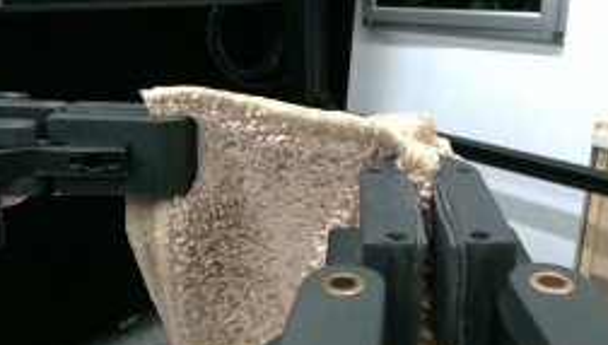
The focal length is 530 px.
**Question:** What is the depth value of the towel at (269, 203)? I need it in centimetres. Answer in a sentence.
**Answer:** Measured from the camera, the towel at (269, 203) is 16.6 centimetres away.

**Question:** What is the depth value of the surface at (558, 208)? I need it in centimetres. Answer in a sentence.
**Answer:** Measured from the camera, the surface at (558, 208) is 130.2 centimetres away.

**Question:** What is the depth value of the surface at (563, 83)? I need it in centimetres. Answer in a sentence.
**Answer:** Measured from the camera, the surface at (563, 83) is 120.3 centimetres away.

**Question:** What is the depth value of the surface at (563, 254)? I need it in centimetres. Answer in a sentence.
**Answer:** Measured from the camera, the surface at (563, 254) is 132.2 centimetres away.

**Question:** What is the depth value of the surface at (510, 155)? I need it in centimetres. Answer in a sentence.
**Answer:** Measured from the camera, the surface at (510, 155) is 104.1 centimetres away.

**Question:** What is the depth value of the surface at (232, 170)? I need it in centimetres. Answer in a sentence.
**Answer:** Measured from the camera, the surface at (232, 170) is 17.0 centimetres away.

